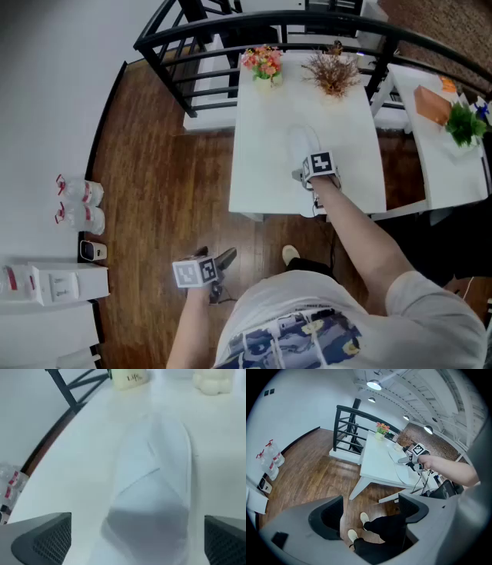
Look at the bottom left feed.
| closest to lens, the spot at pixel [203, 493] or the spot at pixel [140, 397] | The spot at pixel [203, 493] |
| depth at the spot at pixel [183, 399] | 23 centimeters |
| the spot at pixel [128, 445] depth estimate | 19 centimeters |
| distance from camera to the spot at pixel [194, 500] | 12 centimeters |
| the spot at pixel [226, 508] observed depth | 10 centimeters |
